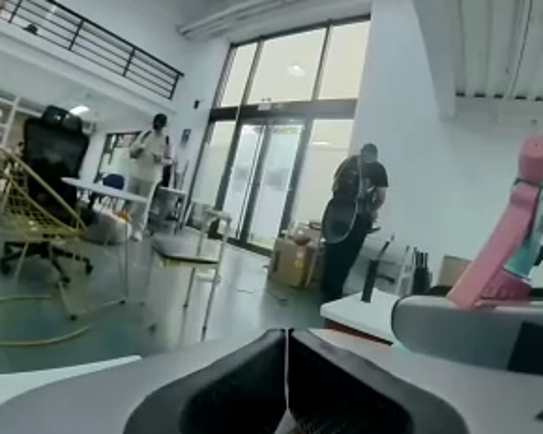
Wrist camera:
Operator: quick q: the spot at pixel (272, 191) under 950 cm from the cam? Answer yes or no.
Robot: Yes
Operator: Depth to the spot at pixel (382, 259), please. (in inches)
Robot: Roughly 112.0 in
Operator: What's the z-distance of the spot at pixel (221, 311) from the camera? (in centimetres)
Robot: Roughly 195.8 cm
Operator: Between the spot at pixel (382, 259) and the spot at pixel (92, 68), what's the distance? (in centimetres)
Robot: Roughly 586.9 cm
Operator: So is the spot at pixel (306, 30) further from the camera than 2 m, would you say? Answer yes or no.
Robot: Yes
